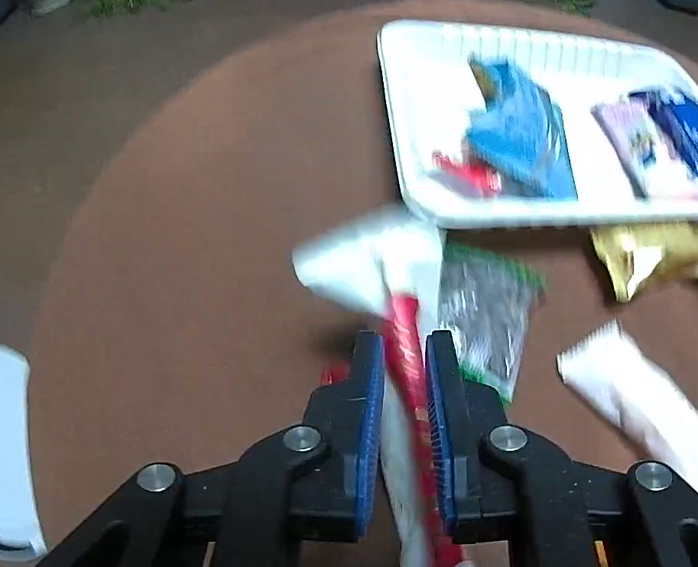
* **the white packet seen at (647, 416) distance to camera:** 18.4cm.
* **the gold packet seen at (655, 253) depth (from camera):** 21.8cm.
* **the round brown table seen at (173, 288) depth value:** 23.7cm.
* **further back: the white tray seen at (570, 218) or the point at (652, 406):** The white tray seen at (570, 218).
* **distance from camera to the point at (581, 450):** 18.4cm.
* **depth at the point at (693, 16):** 142.9cm.
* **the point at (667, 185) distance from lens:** 24.0cm.
